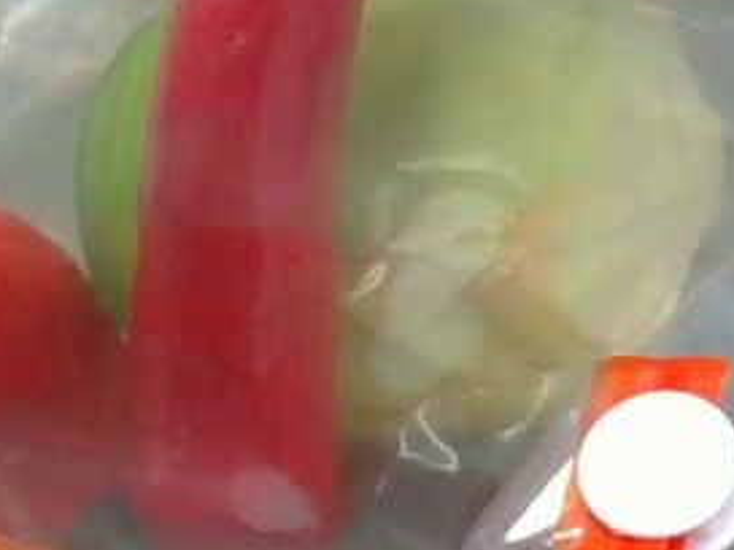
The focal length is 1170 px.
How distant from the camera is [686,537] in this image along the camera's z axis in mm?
114

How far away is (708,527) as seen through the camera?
11.5 cm

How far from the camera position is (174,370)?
12.1cm

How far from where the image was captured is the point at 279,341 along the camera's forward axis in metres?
0.121

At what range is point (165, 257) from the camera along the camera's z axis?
0.397 feet

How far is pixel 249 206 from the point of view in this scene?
121 millimetres

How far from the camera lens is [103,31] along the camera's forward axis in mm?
275

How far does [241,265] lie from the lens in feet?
0.396

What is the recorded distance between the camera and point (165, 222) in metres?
0.121
